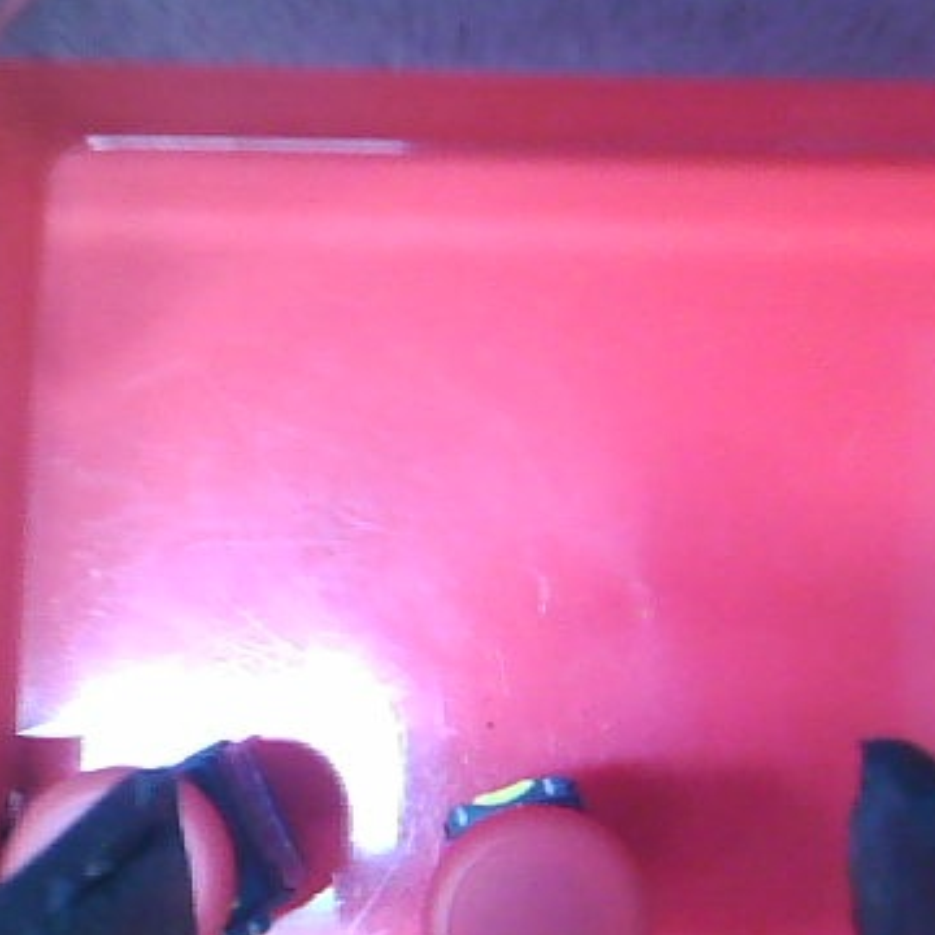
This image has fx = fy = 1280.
Tell me if the tool tip is pointed at the red button with no more than 2 inches of miss. (Y/N) N
Give the straight-line distance between the red tray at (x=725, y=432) and the tool tip. The fingertips are 7.7 inches from the red tray.
Would the gripper still be short of the red button after advancing 2 inches in the direction it points? (Y/N) Y
